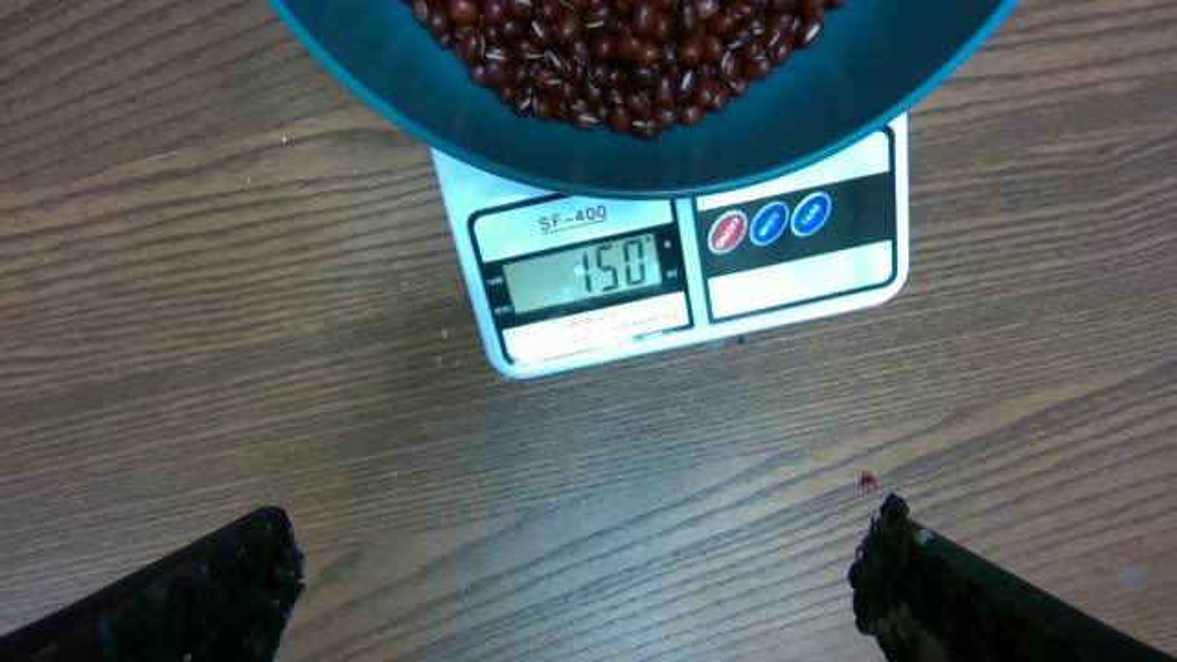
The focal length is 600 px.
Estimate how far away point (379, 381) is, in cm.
23.0
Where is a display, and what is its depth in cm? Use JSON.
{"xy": [611, 267], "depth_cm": 20.5}
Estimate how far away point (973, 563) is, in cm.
7.5
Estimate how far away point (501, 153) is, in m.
0.12
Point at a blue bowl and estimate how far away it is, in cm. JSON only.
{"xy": [892, 46], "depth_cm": 13.3}
